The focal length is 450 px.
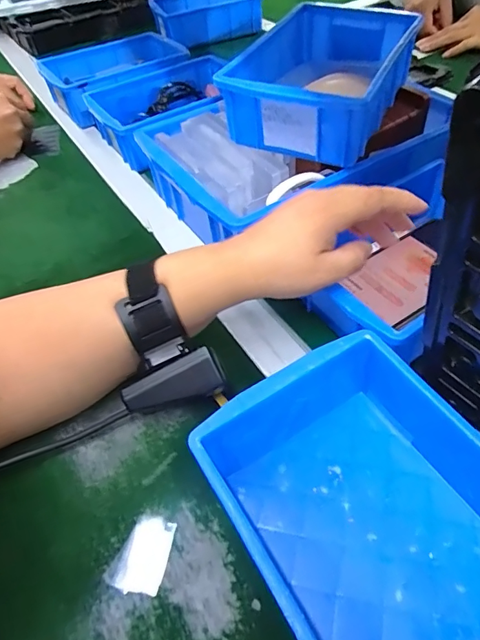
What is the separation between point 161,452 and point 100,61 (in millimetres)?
685

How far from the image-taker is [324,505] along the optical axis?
27.9 cm

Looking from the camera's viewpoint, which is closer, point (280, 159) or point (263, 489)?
point (263, 489)

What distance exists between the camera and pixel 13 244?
0.499 metres

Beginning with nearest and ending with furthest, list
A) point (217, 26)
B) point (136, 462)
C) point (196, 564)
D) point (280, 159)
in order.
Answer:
1. point (196, 564)
2. point (136, 462)
3. point (280, 159)
4. point (217, 26)

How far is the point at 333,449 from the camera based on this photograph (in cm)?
29.9

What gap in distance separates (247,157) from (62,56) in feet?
1.609

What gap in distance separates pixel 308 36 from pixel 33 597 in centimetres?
53.8

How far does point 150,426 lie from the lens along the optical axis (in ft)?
1.089

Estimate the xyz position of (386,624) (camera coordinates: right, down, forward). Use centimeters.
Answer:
(7.6, 15.4, 23.8)

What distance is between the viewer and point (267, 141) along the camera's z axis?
1.286ft

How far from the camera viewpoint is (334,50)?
47.6cm

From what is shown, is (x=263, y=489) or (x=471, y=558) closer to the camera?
(x=471, y=558)

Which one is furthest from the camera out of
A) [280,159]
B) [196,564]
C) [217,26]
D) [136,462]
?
[217,26]

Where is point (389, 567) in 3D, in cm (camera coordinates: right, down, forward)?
(8.3, 13.4, 25.4)

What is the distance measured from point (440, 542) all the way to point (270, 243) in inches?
7.91

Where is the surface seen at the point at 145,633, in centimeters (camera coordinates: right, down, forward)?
(-4.9, 16.5, 25.5)

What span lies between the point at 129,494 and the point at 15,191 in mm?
427

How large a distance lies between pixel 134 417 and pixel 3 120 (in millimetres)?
452

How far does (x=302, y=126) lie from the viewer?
358 mm

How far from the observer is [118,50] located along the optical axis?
72.3cm

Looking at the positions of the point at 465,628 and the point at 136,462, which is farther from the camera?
the point at 136,462

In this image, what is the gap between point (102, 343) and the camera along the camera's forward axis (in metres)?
0.302
